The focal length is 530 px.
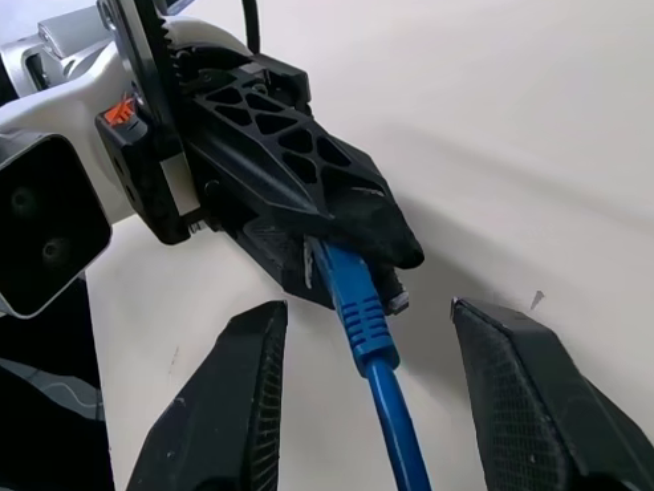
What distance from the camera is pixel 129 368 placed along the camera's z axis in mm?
258

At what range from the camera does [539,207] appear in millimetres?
191

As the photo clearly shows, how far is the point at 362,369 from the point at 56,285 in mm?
99

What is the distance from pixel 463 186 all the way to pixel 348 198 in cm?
11.6

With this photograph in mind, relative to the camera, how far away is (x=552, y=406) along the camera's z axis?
6.3 centimetres

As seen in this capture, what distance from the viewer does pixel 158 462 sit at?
60mm

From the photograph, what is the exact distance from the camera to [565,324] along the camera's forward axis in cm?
15.9

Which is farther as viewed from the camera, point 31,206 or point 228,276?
point 228,276

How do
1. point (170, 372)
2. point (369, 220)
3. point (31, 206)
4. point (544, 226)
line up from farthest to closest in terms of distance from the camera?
point (170, 372)
point (544, 226)
point (31, 206)
point (369, 220)

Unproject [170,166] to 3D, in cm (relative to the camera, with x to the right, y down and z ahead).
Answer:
(-4.5, -2.3, 15.0)

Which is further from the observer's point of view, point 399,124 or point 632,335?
point 399,124

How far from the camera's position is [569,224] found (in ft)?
0.590

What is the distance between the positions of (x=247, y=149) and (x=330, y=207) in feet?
0.101

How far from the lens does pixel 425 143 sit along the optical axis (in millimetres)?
244

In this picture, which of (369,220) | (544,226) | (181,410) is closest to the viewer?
(181,410)

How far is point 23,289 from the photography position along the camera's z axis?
5.48 inches

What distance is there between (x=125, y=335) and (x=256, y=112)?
0.186m

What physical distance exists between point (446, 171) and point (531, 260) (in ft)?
0.205

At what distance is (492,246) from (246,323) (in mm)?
128

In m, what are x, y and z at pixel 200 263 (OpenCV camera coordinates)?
(-0.067, 0.010, 0.278)

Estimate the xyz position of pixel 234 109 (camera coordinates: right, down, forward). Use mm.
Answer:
(-25, -36, 140)

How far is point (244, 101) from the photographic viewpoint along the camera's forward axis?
142 mm
